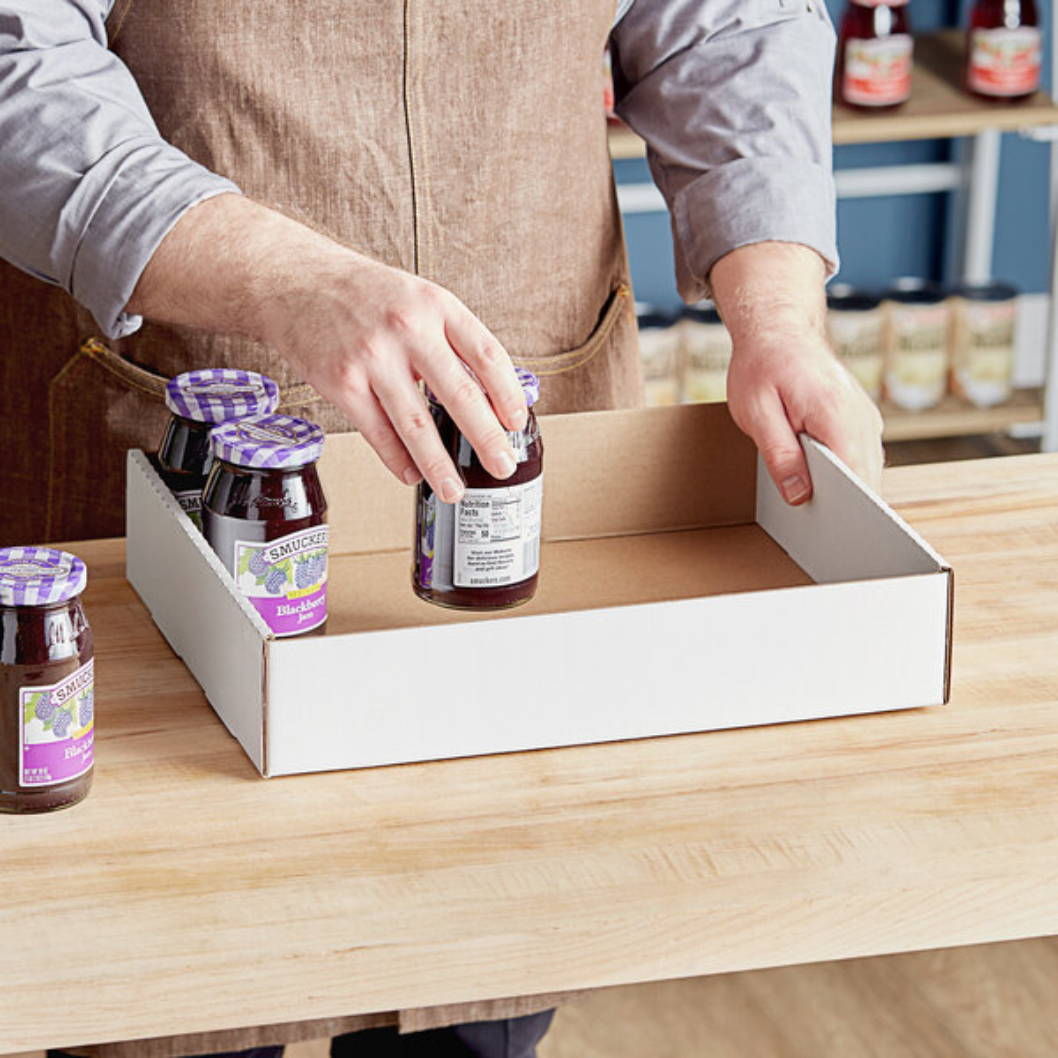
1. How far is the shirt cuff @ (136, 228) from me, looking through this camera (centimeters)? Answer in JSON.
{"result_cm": 167.3}
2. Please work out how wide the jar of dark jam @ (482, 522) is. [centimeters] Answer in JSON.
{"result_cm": 7.1}
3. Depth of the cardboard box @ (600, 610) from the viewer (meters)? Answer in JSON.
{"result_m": 1.504}
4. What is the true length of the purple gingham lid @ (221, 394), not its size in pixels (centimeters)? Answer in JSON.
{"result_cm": 6.5}
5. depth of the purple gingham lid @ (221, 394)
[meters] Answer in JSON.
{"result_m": 1.678}
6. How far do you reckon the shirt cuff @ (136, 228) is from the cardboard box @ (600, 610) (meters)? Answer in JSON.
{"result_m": 0.384}
